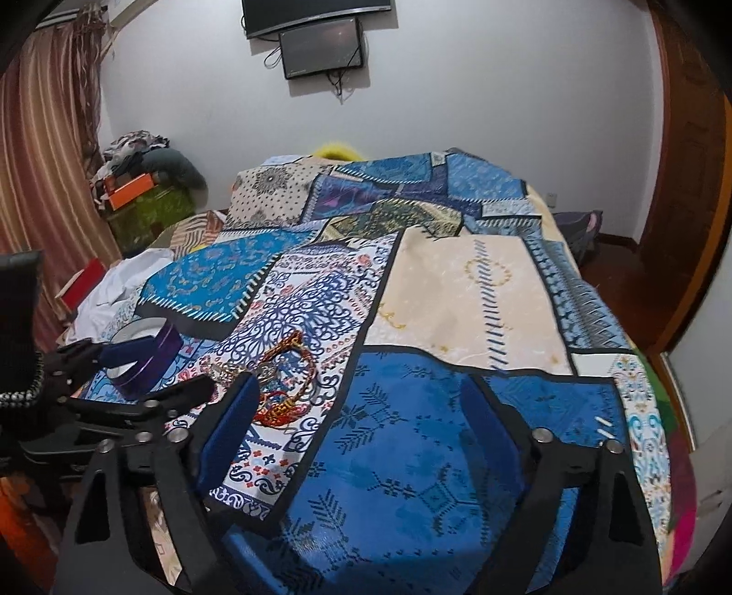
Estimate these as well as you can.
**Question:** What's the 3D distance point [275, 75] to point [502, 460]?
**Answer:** 1660 millimeters

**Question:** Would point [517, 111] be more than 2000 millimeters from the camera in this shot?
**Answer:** no

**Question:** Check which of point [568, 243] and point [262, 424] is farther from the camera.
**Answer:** point [568, 243]

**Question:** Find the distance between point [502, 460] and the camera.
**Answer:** 70 millimeters

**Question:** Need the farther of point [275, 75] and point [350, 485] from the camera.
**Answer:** point [275, 75]

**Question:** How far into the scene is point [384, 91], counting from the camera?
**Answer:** 1099 millimeters

